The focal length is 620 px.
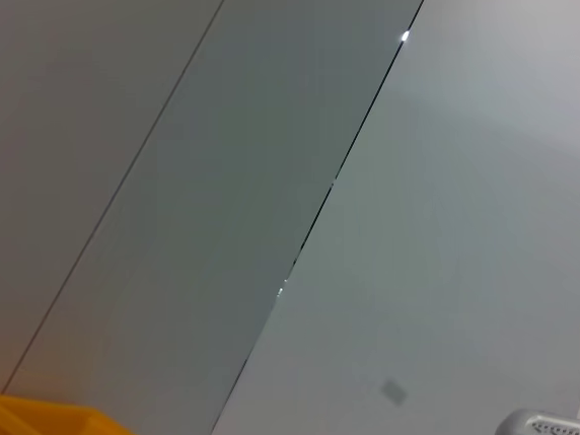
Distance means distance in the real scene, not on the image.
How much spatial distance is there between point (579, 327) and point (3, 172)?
0.671 m

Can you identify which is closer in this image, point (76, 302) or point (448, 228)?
point (76, 302)

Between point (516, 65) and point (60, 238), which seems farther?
point (516, 65)

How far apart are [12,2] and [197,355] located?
1.497ft

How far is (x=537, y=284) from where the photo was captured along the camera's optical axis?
0.795m

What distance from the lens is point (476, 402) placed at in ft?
2.514

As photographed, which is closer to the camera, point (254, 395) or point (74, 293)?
point (74, 293)

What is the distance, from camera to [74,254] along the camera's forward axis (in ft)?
1.623

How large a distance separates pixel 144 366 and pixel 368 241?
1.205 feet

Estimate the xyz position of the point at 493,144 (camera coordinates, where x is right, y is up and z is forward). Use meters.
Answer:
(0.282, 0.102, 0.871)

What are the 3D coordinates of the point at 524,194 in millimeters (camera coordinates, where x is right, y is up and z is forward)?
(313, 31, 837)

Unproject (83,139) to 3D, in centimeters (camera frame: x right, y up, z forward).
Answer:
(-15.5, 5.9, 46.4)

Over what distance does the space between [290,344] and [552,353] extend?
32.9 cm

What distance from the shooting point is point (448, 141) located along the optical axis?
888 millimetres

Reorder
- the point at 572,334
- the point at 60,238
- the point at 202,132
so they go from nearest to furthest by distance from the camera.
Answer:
the point at 60,238
the point at 202,132
the point at 572,334

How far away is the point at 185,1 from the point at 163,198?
0.173 m

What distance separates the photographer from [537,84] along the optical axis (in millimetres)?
884

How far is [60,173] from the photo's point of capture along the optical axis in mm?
456

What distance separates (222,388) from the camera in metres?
0.816

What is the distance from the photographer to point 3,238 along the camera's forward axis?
432mm

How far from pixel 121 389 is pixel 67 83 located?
1.050 ft

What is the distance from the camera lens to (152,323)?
623mm

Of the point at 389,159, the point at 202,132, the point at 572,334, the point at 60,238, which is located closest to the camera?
the point at 60,238
